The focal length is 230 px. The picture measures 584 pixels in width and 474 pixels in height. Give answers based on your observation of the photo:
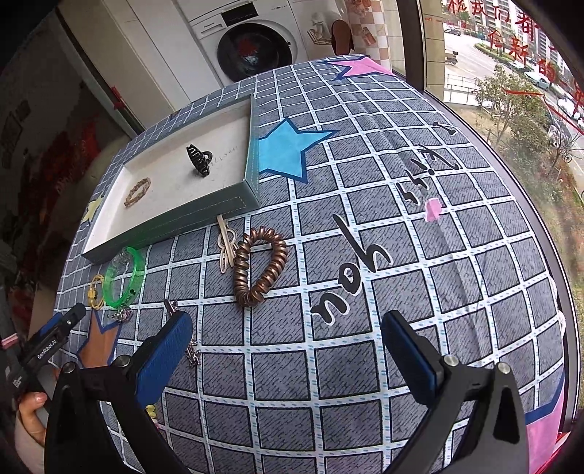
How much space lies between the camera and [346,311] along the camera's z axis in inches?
5.40

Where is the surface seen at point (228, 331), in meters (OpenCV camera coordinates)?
(-0.042, 0.061, 0.153)

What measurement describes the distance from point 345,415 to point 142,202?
34.6 centimetres

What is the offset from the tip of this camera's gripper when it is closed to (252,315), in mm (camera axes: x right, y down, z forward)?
(-25, 11, 26)

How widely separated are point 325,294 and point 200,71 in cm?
160.7

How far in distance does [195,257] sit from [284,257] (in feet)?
0.30

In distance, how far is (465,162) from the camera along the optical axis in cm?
15.6

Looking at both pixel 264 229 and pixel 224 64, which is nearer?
pixel 264 229

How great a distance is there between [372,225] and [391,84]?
289 millimetres

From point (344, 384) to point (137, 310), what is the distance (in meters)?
0.21

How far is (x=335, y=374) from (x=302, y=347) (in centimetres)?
2.8

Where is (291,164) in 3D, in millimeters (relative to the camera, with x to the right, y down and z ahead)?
(6, -85, 217)

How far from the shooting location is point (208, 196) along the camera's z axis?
0.18 metres

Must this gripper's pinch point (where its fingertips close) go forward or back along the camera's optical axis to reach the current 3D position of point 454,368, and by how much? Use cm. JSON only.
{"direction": "back", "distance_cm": 7.5}

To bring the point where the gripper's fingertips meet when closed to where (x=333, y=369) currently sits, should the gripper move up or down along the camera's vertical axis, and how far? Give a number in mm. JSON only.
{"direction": "down", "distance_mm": 38}

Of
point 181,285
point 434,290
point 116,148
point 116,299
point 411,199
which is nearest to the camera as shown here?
point 434,290

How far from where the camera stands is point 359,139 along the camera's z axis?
20.8cm

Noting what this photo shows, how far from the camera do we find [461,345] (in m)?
0.10

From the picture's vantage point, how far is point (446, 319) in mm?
112

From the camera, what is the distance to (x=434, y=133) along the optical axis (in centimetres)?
18.5

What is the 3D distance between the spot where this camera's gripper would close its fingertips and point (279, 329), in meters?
0.02

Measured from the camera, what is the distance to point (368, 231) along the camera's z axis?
0.518ft

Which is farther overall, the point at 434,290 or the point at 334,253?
the point at 334,253

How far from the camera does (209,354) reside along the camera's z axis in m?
0.15

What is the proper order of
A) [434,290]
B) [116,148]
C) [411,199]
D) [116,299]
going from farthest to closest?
[116,148] → [116,299] → [411,199] → [434,290]

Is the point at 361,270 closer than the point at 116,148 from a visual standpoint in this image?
Yes

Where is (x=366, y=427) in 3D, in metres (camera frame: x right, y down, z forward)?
(0.049, 0.109, 0.098)
